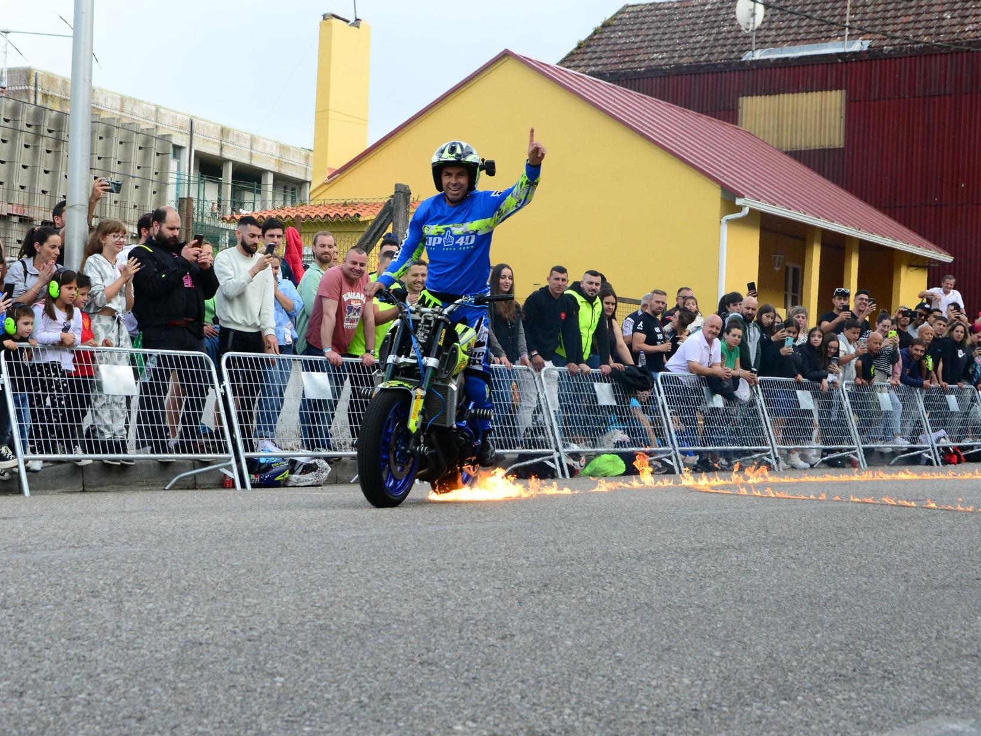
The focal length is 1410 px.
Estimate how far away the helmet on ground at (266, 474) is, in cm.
1090.6
